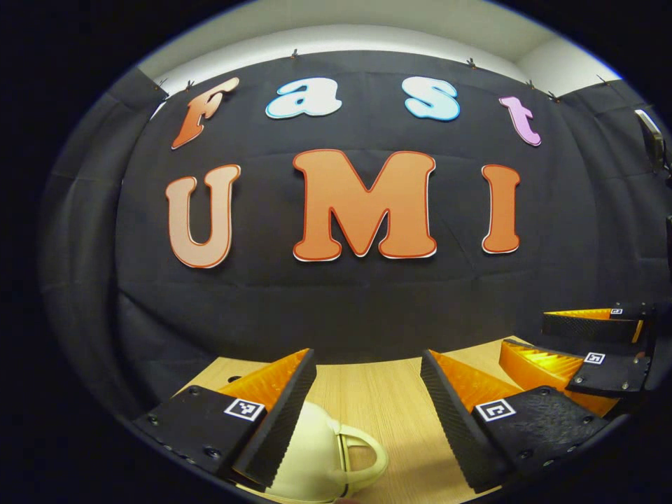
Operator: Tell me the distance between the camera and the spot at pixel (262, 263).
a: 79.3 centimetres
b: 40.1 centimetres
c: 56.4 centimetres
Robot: c: 56.4 centimetres
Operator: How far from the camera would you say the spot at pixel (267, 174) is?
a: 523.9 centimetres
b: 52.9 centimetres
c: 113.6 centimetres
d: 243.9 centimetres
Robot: b: 52.9 centimetres
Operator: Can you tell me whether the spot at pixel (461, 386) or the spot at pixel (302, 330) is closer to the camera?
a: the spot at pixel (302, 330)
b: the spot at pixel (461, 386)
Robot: b: the spot at pixel (461, 386)
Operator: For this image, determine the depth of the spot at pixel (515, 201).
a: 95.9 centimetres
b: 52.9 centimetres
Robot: b: 52.9 centimetres
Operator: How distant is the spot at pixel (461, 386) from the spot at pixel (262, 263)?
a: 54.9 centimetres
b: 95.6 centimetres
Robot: a: 54.9 centimetres
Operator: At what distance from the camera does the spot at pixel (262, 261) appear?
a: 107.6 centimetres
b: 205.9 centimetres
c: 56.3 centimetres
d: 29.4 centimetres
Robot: c: 56.3 centimetres
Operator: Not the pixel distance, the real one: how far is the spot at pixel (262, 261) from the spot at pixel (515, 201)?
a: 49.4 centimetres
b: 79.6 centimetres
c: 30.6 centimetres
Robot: b: 79.6 centimetres
